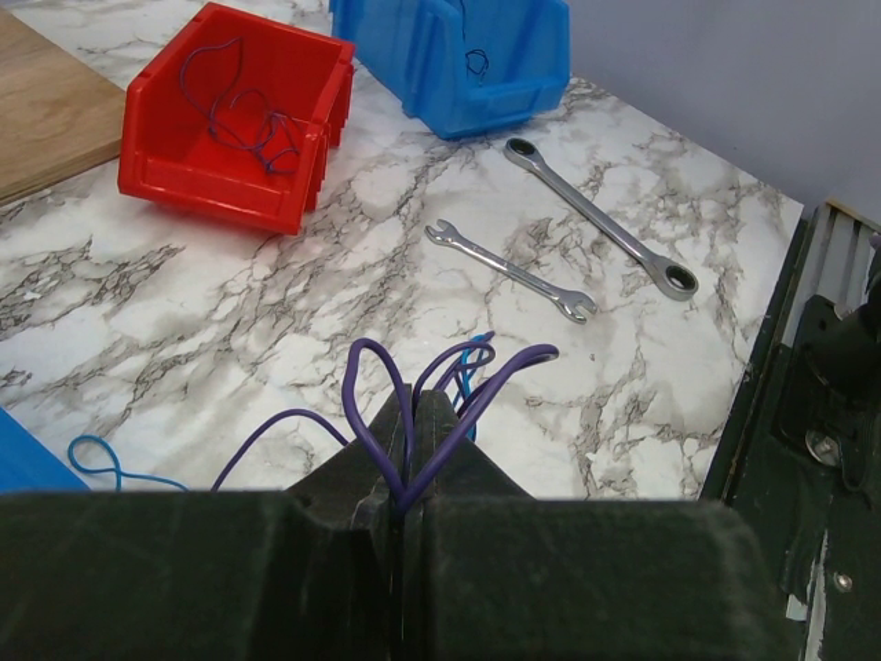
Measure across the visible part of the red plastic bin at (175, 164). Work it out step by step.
True size ≈ 17.2 cm
Edges: (128, 87), (339, 143)
Apparent size = √((339 - 128)² + (143 - 87)²) = 218 px
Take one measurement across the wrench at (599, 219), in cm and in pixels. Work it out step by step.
True size ≈ 22.9 cm
Edges: (505, 144), (693, 295)
Apparent size = √((693 - 505)² + (295 - 144)²) = 241 px
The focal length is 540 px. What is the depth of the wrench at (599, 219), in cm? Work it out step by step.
Depth = focal length × true size / apparent size = 540 × 22.9 / 241 = 51.3 cm
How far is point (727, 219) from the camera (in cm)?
56.9
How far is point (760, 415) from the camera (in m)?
0.406
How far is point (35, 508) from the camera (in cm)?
3.3
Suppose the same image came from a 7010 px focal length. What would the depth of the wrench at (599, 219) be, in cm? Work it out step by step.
Depth = focal length × true size / apparent size = 7010 × 22.9 / 241 = 666.1 cm
